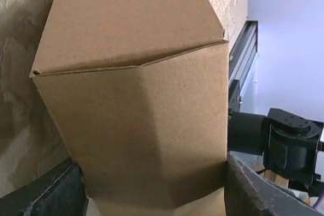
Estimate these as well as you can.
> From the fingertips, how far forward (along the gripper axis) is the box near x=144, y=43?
0.7 centimetres
